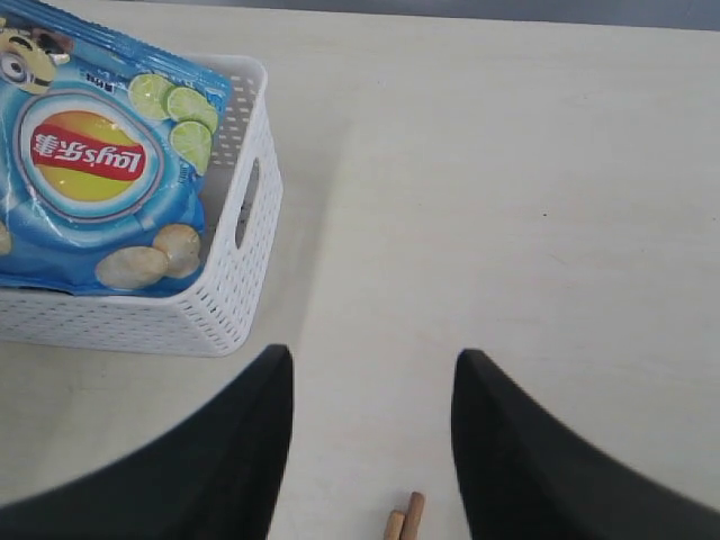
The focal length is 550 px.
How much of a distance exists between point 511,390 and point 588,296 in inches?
9.17

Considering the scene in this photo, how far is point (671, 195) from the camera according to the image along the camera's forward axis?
33.7cm

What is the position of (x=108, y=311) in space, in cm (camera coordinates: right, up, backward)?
(-11.1, -2.8, -24.7)

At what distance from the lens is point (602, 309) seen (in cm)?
30.4

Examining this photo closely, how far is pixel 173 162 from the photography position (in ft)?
0.755

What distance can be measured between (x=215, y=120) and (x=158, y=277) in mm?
73

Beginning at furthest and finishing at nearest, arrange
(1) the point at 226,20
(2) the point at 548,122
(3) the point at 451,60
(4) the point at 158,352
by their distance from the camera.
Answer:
(1) the point at 226,20
(3) the point at 451,60
(2) the point at 548,122
(4) the point at 158,352

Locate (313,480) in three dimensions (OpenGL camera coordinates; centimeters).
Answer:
(-2.2, -11.4, -27.2)

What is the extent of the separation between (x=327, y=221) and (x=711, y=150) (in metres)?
0.244

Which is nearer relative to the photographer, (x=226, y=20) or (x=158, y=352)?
(x=158, y=352)

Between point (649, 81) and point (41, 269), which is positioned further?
point (649, 81)

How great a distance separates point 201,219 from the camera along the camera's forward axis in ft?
0.789

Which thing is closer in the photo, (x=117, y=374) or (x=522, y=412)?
(x=522, y=412)

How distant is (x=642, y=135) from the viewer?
36.1cm

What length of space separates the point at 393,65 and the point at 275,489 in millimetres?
361

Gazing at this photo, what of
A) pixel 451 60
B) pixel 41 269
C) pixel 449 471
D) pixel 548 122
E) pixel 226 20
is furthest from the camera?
pixel 226 20

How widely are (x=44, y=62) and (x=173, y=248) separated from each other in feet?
0.277

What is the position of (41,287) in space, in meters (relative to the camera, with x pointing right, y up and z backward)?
(-0.127, -0.016, -0.224)

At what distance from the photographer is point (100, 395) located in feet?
0.997

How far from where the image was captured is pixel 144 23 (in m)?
0.470

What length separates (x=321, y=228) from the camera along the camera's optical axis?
347 mm

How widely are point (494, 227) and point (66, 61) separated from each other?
237mm

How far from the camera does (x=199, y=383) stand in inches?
11.91
